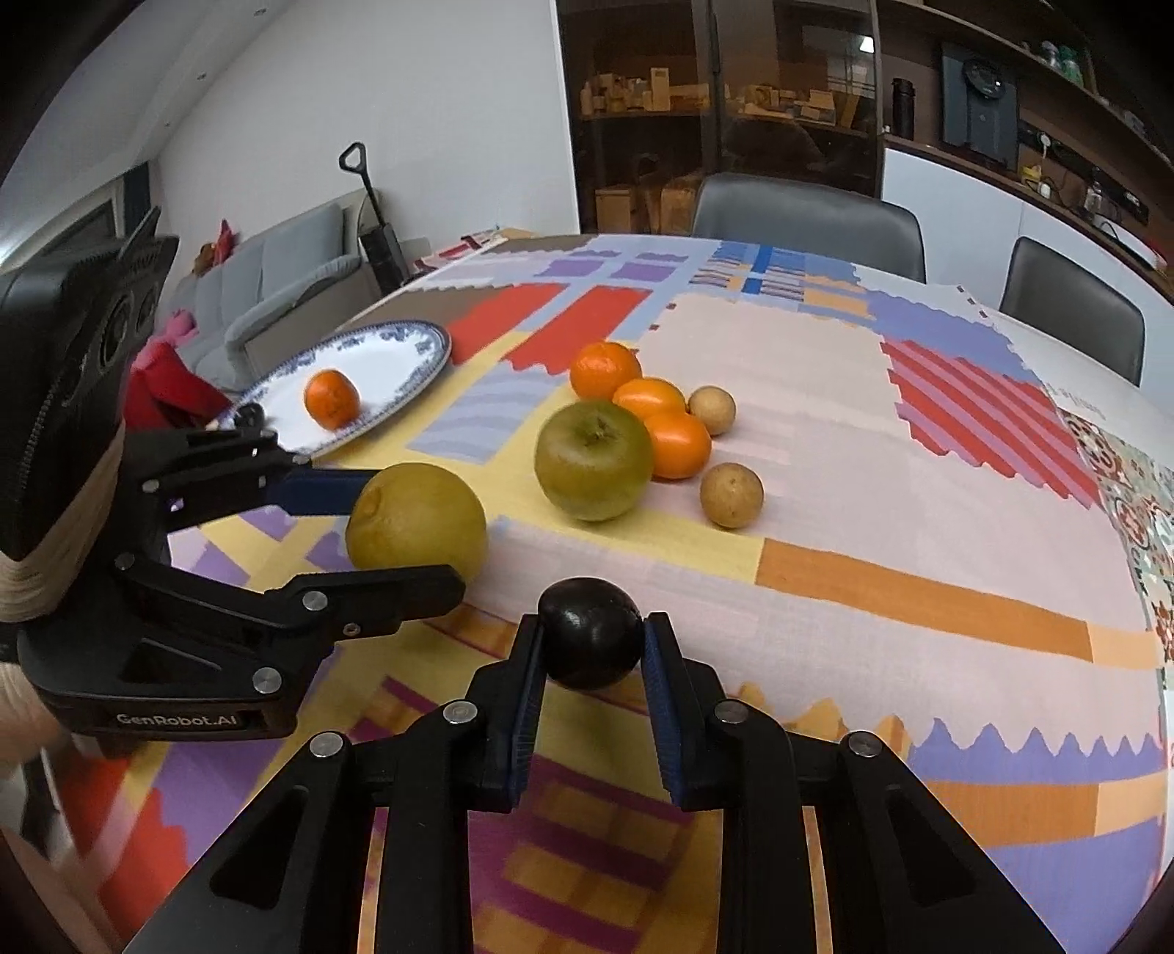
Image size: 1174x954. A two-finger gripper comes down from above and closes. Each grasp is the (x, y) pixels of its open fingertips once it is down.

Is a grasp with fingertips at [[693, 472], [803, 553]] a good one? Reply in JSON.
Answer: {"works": false, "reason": "blocked"}

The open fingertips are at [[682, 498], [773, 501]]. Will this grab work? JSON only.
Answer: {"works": true}

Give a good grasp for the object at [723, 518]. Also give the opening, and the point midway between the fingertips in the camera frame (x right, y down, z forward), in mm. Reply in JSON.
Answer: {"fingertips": [[689, 528], [770, 497]], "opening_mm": 42, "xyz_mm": [58, 3, 185]}

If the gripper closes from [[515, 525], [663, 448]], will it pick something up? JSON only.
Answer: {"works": true}

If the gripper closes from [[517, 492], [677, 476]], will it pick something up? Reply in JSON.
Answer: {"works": true}

